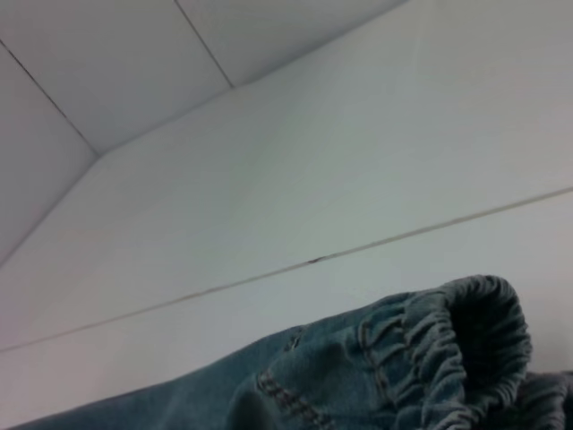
Operator: does the point at [440, 25] exceed 50 inches in distance from the camera
Robot: no
Operator: Distance of the point at [25, 391] from the lens?
Robot: approx. 21.5 inches
Operator: From this vantage point, how far off is the point at [152, 41]?
Robot: approx. 35.6 inches
Operator: What depth does the camera see the point at [186, 13] at?
Robot: approx. 33.7 inches
Operator: does the point at [320, 184] sit closer to the lens than the point at [316, 262] does
Robot: no
Operator: Distance between the point at [440, 25] and the point at [186, 13] please
Robot: approx. 15.8 inches
